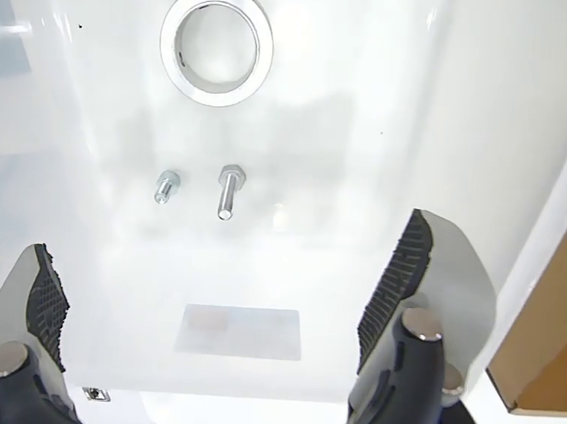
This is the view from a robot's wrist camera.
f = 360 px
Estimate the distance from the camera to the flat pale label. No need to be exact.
~178 mm

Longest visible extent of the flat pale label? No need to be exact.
~60 mm

